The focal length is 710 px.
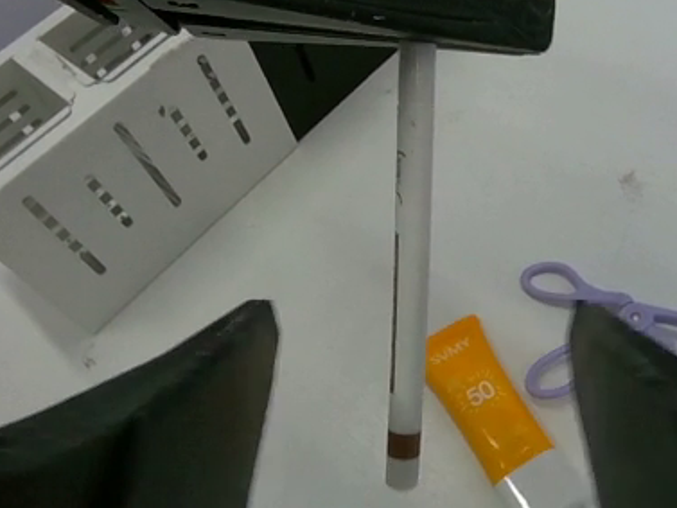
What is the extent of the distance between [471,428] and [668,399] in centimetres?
27.7

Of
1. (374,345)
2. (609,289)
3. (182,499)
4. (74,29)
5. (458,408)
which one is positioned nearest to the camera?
(182,499)

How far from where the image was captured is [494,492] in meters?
0.35

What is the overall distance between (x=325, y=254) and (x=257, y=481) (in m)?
0.14

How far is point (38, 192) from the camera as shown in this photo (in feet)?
1.31

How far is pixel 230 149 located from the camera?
0.47 meters

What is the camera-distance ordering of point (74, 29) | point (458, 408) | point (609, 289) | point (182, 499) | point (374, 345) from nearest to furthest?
point (182, 499) → point (458, 408) → point (609, 289) → point (374, 345) → point (74, 29)

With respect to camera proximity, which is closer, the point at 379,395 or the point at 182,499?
the point at 182,499

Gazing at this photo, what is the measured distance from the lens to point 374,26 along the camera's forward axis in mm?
133

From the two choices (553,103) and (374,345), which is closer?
(374,345)

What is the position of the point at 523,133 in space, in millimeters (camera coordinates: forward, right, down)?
(463, 125, -81)

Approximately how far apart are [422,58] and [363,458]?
279 mm

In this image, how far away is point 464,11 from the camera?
0.14 metres

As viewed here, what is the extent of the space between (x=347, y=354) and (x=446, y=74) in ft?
0.75

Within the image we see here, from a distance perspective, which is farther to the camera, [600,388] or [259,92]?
[259,92]

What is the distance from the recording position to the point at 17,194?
38.9 centimetres

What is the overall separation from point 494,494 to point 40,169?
288 millimetres

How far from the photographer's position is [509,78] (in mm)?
494

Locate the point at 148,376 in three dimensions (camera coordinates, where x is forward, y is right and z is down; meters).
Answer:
(0.106, -0.027, 0.017)

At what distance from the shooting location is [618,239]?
400 millimetres

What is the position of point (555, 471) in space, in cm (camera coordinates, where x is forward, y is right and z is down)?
(32.9, 10.3, 10.3)

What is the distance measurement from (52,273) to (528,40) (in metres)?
0.36

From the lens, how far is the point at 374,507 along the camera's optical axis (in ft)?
1.19
